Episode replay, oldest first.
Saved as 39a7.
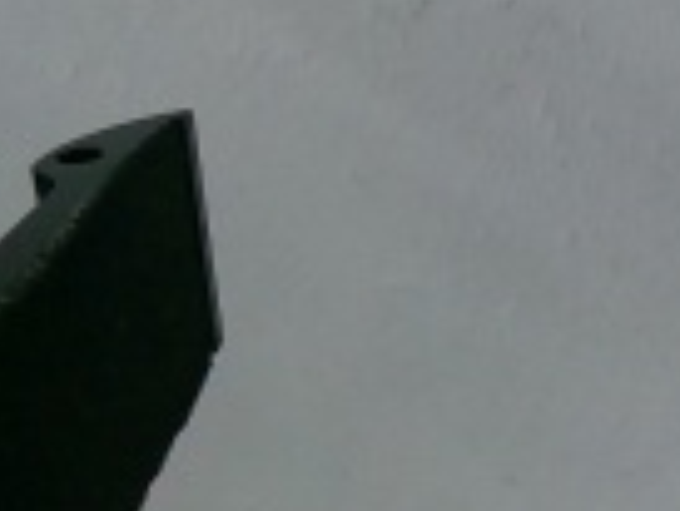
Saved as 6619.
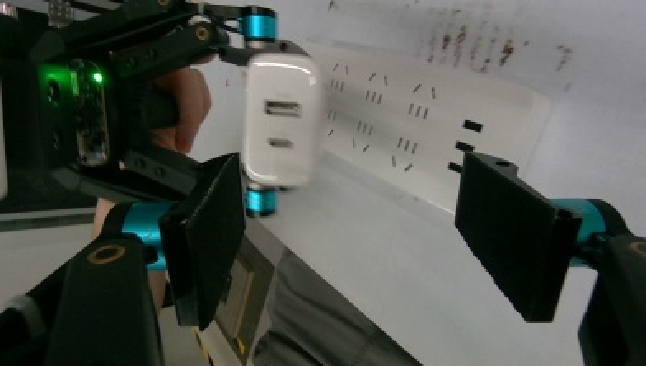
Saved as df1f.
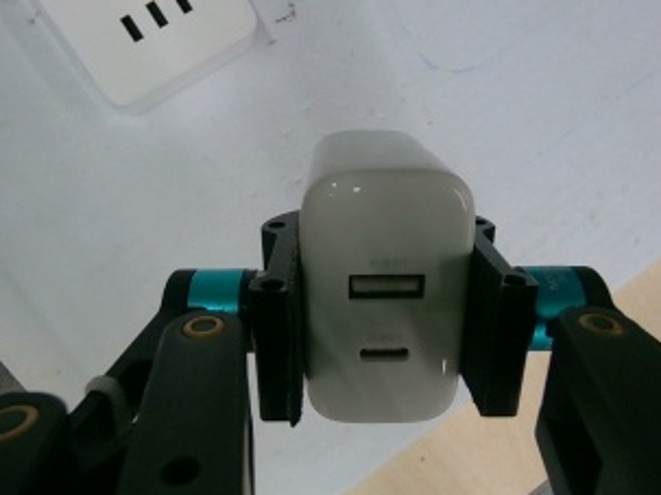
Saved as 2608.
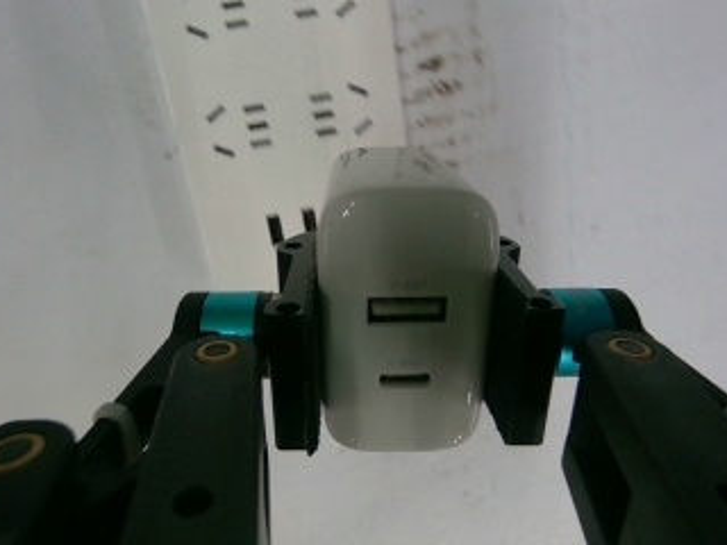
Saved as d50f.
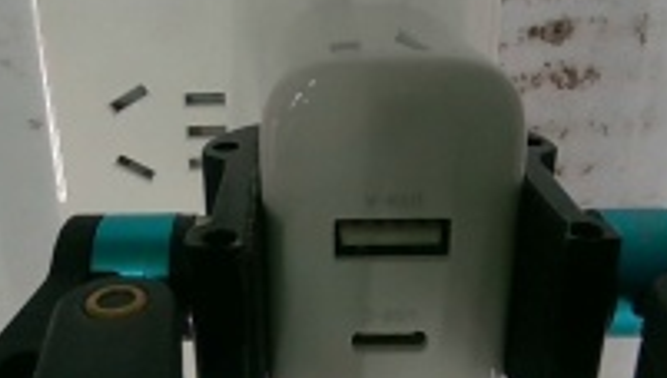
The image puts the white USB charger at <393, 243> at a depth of 9.3 cm.
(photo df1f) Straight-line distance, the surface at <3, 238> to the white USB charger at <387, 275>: 24.8 cm.
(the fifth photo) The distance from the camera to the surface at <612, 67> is 17.2 cm.
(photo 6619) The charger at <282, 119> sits 15.1 cm from the camera.
